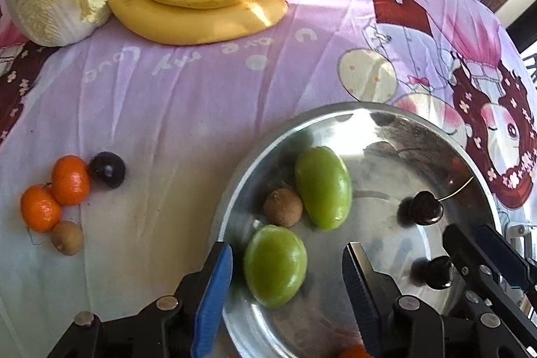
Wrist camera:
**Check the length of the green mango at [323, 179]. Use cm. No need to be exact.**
5 cm

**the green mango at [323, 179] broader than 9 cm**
no

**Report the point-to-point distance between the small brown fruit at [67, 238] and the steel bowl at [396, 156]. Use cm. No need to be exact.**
26 cm

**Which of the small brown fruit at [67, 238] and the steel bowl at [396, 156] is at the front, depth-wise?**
the small brown fruit

